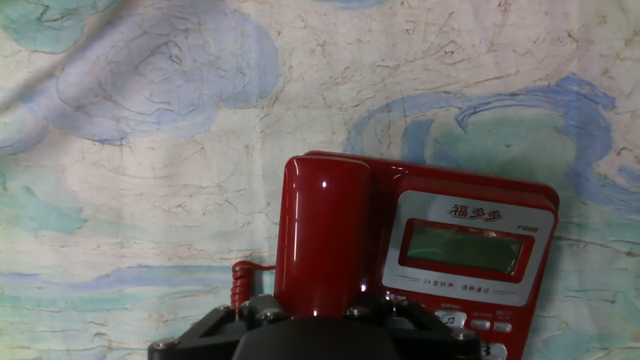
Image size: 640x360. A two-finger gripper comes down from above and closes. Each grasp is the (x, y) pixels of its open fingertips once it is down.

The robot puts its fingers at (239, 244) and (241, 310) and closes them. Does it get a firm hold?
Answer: Yes

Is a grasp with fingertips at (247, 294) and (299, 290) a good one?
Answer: No

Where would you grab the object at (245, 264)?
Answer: [[219, 277], [266, 278]]

